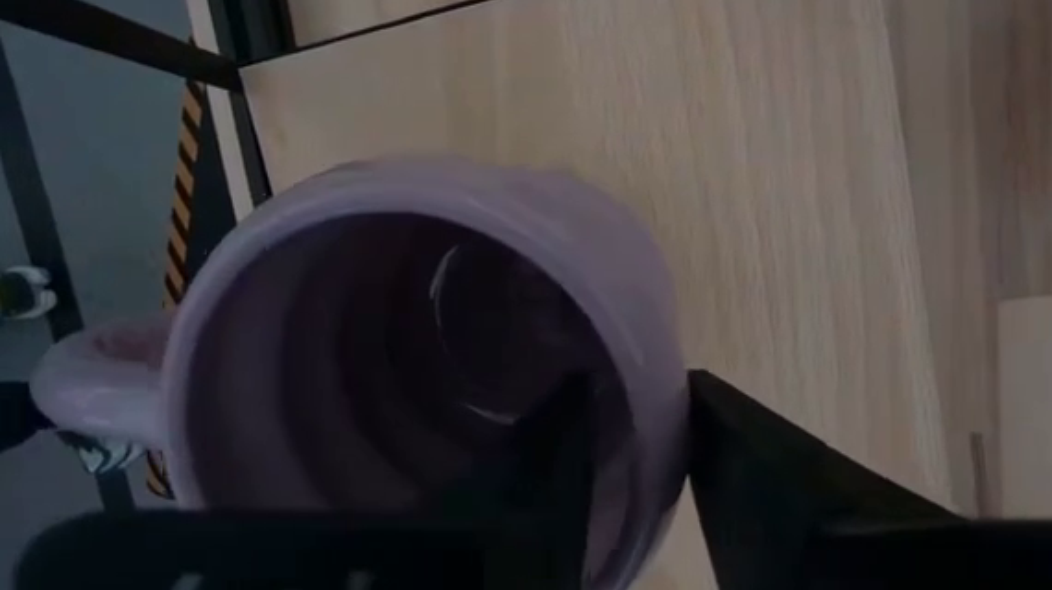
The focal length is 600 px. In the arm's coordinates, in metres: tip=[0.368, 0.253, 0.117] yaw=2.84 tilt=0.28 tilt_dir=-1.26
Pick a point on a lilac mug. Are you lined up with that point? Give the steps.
Lilac mug: at (399, 303)
Going straight down, the gripper lands at: (650, 402)
Error right in the picture ~ -0.060 m
Error up in the picture ~ 0.015 m
Picture right, in the arm's axes = (cos(yaw), sin(yaw)) = (cos(2.84), sin(2.84)) = (-0.955, 0.297)
Picture up, in the arm's axes = (-sin(yaw), cos(yaw)) = (-0.297, -0.955)
Move = error right * picture right + error up * picture up = -0.060 * (-0.955, 0.297) + 0.015 * (-0.297, -0.955) = (0.053, -0.032) m
Target = tip + move = (0.368, 0.253) + (0.053, -0.032) = (0.421, 0.221) m
Length of the move = sqrt(0.053**2 + (-0.032)**2) = 0.062 m
Lined up (within 0.02 m)? 0.062 >= 0.02, so no
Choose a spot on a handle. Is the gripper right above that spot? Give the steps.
Handle: at (104, 413)
Going straight down, the gripper lands at: (650, 402)
Error right in the picture ~ -0.098 m
Error up in the picture ~ -0.001 m
Picture right, in the arm's axes = (cos(yaw), sin(yaw)) = (cos(2.84), sin(2.84)) = (-0.955, 0.297)
Picture up, in the arm's axes = (-sin(yaw), cos(yaw)) = (-0.297, -0.955)
Move = error right * picture right + error up * picture up = -0.098 * (-0.955, 0.297) + (-0.001) * (-0.297, -0.955) = (0.094, -0.028) m
Target = tip + move = (0.368, 0.253) + (0.094, -0.028) = (0.462, 0.225) m
Length of the move = sqrt(0.094**2 + (-0.028)**2) = 0.098 m
Lined up (within 0.02 m)? 0.098 >= 0.02, so no
